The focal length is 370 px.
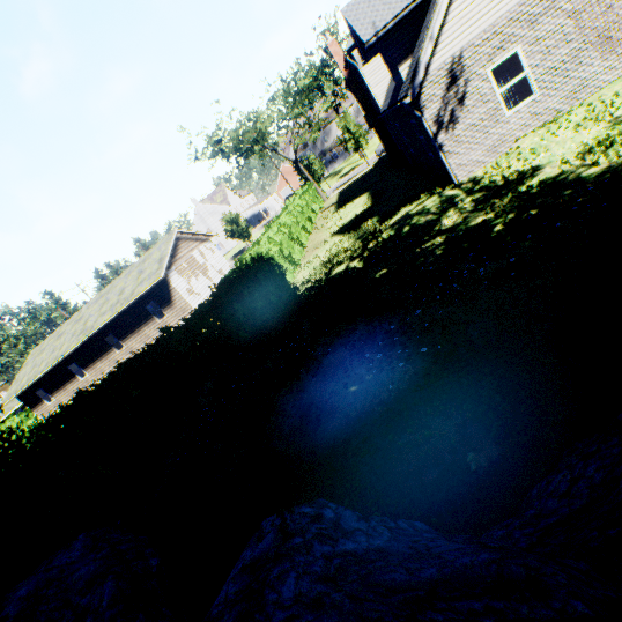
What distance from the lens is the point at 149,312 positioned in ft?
91.5

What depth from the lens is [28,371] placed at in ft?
107

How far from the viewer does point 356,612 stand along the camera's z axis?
1.30m

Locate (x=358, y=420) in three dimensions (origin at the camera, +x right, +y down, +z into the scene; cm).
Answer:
(80, 185, 614)

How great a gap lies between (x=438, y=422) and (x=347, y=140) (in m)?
47.3

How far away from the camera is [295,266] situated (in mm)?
19605

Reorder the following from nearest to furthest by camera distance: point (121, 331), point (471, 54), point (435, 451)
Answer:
point (435, 451), point (471, 54), point (121, 331)

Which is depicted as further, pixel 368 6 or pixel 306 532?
pixel 368 6

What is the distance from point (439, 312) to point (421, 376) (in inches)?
66.9

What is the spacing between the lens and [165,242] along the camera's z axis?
1165 inches

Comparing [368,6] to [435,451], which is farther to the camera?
[368,6]

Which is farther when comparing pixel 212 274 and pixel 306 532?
pixel 212 274

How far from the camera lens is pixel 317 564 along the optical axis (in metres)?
1.48

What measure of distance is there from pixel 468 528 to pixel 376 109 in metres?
25.9

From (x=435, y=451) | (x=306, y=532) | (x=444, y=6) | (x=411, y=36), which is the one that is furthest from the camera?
(x=411, y=36)

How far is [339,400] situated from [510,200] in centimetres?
692

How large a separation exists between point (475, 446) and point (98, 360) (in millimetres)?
32449

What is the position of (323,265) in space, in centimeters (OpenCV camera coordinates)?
(52, -200, 1676)

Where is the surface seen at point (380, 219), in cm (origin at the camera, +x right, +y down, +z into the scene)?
(314, -411, 1709)

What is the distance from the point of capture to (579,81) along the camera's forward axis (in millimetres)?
12047

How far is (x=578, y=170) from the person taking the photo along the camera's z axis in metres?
8.76

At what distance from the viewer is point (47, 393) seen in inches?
1266

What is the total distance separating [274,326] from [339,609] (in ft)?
37.7
